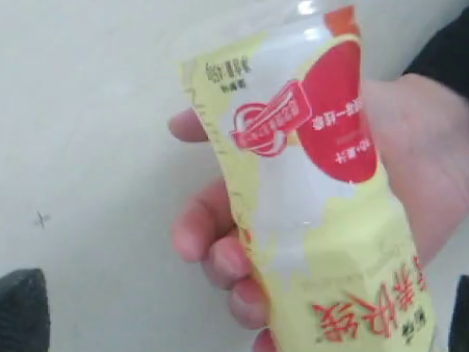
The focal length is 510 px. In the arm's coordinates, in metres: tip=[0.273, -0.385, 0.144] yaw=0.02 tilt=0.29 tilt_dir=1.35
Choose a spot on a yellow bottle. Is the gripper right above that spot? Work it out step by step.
Yellow bottle: pixel (358, 302)
Going straight down, the gripper lands at: (246, 262)
Offset right in the picture ≈ 0.026 m
Offset up in the picture ≈ -0.002 m
Picture right, in the arm's axes = (cos(yaw), sin(yaw)) = (cos(0.02), sin(0.02)) = (1.000, 0.020)
Picture up, in the arm's axes = (-sin(yaw), cos(yaw)) = (-0.020, 1.000)
Move = offset right · picture right + offset up · picture up = 0.026 · (1.000, 0.020) + (-0.002) · (-0.020, 1.000) = (0.026, -0.001) m
Goal = tip + move = (0.273, -0.385) + (0.026, -0.001) = (0.299, -0.386) m
Distance to move = √(0.026² + (-0.001)²) = 0.026 m
Lined up (within 0.02 m)? 0.026 ≥ 0.02, so no
